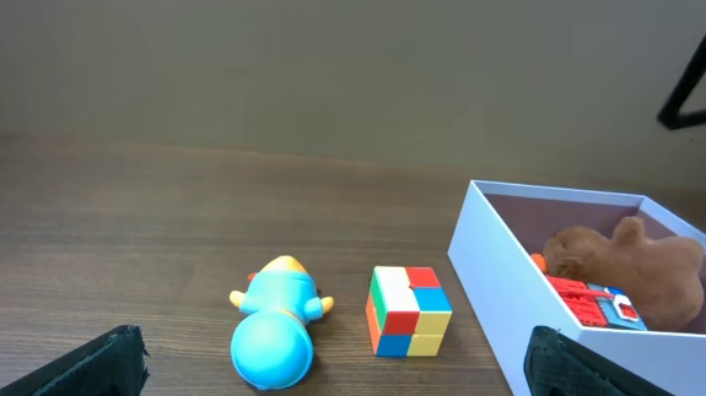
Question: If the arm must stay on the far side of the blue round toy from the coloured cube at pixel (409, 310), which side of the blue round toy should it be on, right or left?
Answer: left

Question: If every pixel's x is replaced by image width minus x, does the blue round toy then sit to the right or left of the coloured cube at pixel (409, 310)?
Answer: right

